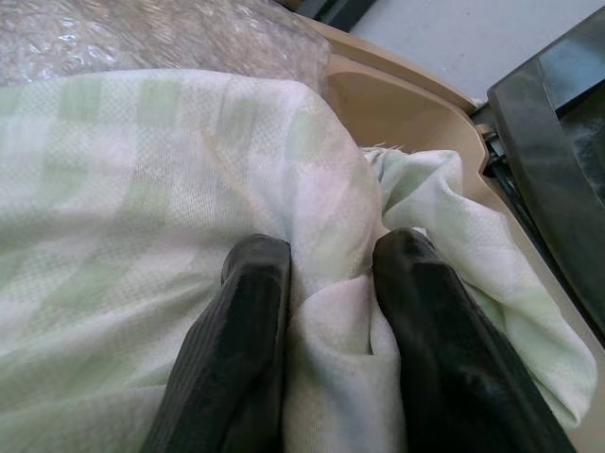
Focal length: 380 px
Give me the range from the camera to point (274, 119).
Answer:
Point (274, 119) sits about 0.098 meters away.
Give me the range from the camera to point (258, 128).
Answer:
Point (258, 128) sits about 0.099 meters away.
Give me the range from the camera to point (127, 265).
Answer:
Point (127, 265) sits about 0.087 meters away.
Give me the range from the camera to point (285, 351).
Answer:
Point (285, 351) sits about 0.066 meters away.
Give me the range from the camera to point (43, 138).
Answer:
Point (43, 138) sits about 0.087 meters away.
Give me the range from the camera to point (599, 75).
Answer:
Point (599, 75) sits about 0.335 meters away.
